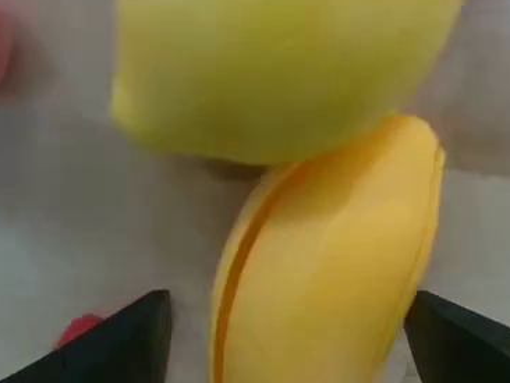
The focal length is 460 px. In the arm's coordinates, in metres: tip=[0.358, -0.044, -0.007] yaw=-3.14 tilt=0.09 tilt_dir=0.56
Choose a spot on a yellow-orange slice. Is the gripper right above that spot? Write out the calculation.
Yellow-orange slice: pixel (318, 330)
Going straight down, the gripper lands at: (302, 311)
Offset right in the picture ≈ 0.002 m
Offset up in the picture ≈ 0.015 m (measured parallel to the ground, though from here the point appears below the landing spot)
Picture right, in the arm's axes = (cos(yaw), sin(yaw)) = (cos(-3.14), sin(-3.14)) = (-1.000, -0.002)
Picture up, in the arm's axes = (-sin(yaw), cos(yaw)) = (0.002, -1.000)
Move = offset right × picture right + offset up × picture up = 0.002 × (-1.000, -0.002) + 0.015 × (0.002, -1.000) = (-0.002, -0.015) m
Target = tip + move = (0.358, -0.044) + (-0.002, -0.015) = (0.356, -0.059) m
Distance to move = √((-0.002)² + (-0.015)²) = 0.015 m
Lined up (within 0.02 m)? 0.015 < 0.02, so yes
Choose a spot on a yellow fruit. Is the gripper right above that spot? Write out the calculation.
Yellow fruit: pixel (275, 67)
Going straight down, the gripper lands at: (302, 311)
Offset right in the picture ≈ -0.006 m
Offset up in the picture ≈ 0.057 m
Picture right, in the arm's axes = (cos(yaw), sin(yaw)) = (cos(-3.14), sin(-3.14)) = (-1.000, -0.002)
Picture up, in the arm's axes = (-sin(yaw), cos(yaw)) = (0.002, -1.000)
Move = offset right × picture right + offset up × picture up = -0.006 × (-1.000, -0.002) + 0.057 × (0.002, -1.000) = (0.006, -0.057) m
Target = tip + move = (0.358, -0.044) + (0.006, -0.057) = (0.364, -0.101) m
Distance to move = √(0.006² + (-0.057)²) = 0.057 m
Lined up (within 0.02 m)? 0.057 ≥ 0.02, so no
